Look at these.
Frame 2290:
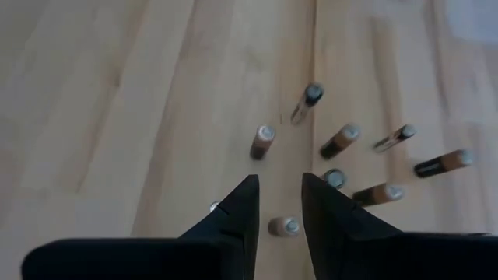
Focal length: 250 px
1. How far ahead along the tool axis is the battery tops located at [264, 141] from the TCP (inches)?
2.8 inches
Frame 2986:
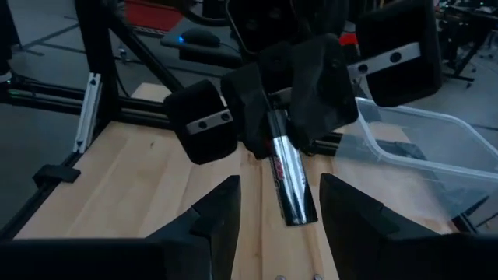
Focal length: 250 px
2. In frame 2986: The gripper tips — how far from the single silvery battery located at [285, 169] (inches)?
0.4 inches
